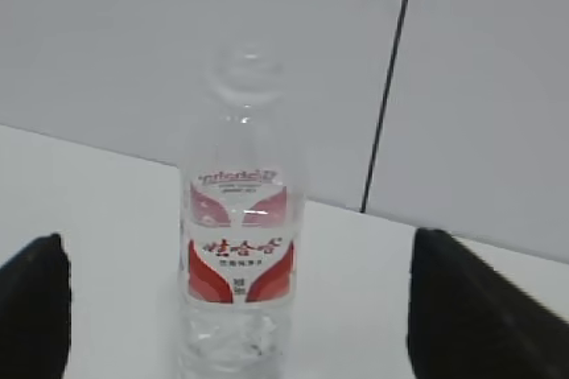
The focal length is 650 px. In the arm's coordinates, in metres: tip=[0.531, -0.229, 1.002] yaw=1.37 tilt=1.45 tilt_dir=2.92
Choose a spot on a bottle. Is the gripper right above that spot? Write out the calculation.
Bottle: pixel (236, 309)
Spot straight below the gripper: below the picture
Offset right in the picture ≈ 0.023 m
Offset up in the picture ≈ 0.137 m
Picture right, in the arm's axes = (cos(yaw), sin(yaw)) = (cos(1.37), sin(1.37)) = (0.199, 0.980)
Picture up, in the arm's axes = (-sin(yaw), cos(yaw)) = (-0.980, 0.199)
Move = offset right · picture right + offset up · picture up = 0.023 · (0.199, 0.980) + 0.137 · (-0.980, 0.199) = (-0.130, 0.050) m
Target = tip + move = (0.531, -0.229) + (-0.130, 0.050) = (0.401, -0.179) m
Length of the move = √((-0.130)² + 0.050²) = 0.139 m
Lined up (within 0.02 m)? 0.139 ≥ 0.02, so no
